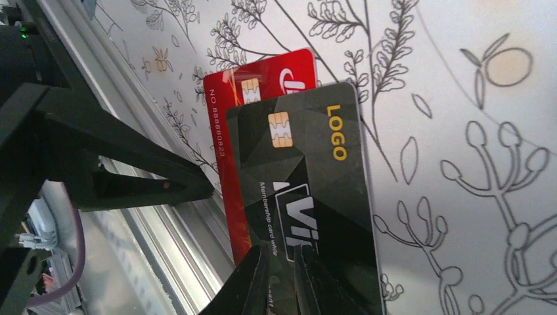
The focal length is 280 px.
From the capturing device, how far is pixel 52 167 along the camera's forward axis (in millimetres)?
127

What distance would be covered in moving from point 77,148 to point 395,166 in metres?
0.126

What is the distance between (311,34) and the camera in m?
0.077

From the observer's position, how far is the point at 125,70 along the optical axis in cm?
16.0

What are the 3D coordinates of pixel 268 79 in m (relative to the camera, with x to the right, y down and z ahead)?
(-0.004, -0.026, 0.090)

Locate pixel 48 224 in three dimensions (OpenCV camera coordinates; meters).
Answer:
(-0.354, 0.099, 0.427)

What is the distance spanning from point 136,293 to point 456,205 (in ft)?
0.822

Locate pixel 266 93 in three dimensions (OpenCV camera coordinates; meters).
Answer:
(-0.004, -0.022, 0.092)

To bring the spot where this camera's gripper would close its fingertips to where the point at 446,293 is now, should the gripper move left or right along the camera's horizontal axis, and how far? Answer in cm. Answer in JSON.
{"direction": "right", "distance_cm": 3.9}

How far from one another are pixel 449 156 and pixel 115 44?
0.585 ft

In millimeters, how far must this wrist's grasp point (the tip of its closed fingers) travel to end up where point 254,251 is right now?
15

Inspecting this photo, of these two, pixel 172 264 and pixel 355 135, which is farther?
pixel 172 264

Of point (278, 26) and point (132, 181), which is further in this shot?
point (132, 181)

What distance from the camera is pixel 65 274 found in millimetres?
429

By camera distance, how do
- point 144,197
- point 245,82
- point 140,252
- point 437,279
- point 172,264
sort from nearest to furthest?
point 437,279
point 245,82
point 144,197
point 172,264
point 140,252

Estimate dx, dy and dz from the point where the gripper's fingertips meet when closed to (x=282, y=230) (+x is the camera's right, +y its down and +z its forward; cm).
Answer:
(-0.1, -0.9, 0.6)

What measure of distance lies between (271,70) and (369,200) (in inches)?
1.93

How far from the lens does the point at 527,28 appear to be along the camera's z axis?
4.9 centimetres

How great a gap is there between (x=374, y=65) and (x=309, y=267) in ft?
0.176

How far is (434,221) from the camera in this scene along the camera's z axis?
0.067m

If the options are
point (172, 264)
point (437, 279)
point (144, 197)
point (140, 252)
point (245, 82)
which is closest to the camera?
point (437, 279)

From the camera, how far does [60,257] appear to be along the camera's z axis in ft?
1.411

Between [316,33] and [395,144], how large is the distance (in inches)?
1.41

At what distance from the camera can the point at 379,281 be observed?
8.0 cm

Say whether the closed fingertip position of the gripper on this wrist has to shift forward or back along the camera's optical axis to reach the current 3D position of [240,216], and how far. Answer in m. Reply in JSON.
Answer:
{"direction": "forward", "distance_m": 0.021}

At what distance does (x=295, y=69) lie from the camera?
0.082m
